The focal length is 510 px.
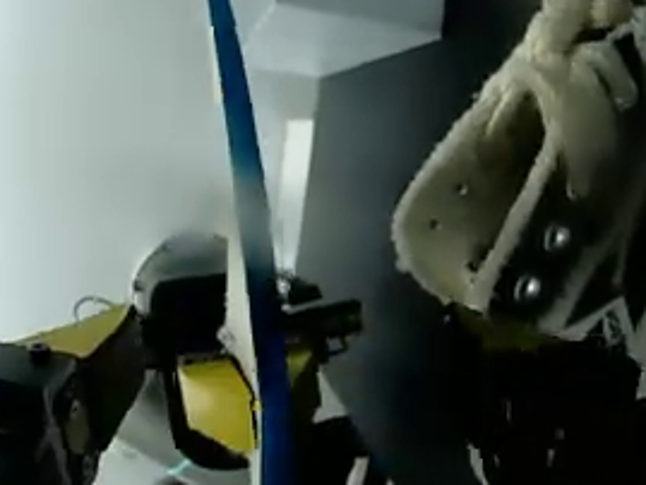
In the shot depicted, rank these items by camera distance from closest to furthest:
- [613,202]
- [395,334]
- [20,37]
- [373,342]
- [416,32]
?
1. [613,202]
2. [416,32]
3. [395,334]
4. [373,342]
5. [20,37]

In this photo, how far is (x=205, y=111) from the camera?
1498 mm

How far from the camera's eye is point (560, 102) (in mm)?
143

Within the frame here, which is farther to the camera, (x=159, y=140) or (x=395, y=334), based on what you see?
(x=159, y=140)

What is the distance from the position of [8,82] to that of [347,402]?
1.41 m

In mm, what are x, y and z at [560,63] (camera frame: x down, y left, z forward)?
(-56, -80, 148)

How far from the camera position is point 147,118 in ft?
4.75

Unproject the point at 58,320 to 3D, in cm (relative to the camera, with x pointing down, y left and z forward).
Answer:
(29.0, 84.5, 149.3)

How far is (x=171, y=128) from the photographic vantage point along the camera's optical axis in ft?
4.84

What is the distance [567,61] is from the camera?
0.15 m

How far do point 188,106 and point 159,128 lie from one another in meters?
0.11

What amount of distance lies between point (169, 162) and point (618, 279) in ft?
4.85

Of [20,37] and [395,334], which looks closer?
[395,334]

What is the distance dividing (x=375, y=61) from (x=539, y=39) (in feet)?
1.27

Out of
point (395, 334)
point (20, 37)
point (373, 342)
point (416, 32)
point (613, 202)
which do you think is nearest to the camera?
point (613, 202)

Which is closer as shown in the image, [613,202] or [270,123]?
[613,202]

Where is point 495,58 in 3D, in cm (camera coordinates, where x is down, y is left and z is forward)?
(-11.9, -11.8, 31.1)

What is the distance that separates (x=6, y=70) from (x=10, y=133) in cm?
19.9

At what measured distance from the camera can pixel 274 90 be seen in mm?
1565

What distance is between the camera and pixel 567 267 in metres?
0.15

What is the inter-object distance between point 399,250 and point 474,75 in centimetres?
18.2

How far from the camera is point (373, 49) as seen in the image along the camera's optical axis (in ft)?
1.53

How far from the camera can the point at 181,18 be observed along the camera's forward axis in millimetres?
1409
